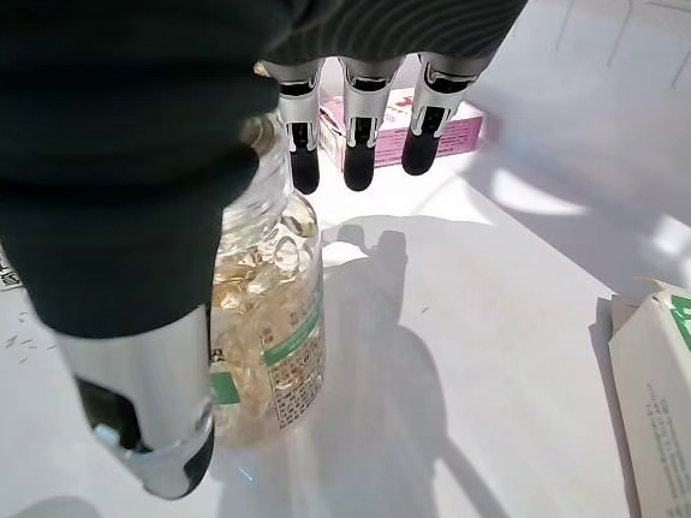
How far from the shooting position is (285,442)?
135mm

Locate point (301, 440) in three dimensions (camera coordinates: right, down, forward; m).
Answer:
(-0.017, 0.067, 0.136)

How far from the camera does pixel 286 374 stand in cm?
12.0

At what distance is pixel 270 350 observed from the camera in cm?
11.2

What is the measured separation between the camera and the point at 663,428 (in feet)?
0.395

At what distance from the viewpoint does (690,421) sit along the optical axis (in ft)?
0.365

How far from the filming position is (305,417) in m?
0.141

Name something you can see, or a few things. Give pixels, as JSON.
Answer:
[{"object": "green-and-white box", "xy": [681, 385]}]

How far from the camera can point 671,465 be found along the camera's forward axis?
0.112 metres

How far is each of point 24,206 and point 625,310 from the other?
0.221m

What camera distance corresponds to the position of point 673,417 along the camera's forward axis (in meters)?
0.118

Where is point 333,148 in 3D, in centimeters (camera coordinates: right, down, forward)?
(-1.0, -8.6, 28.9)
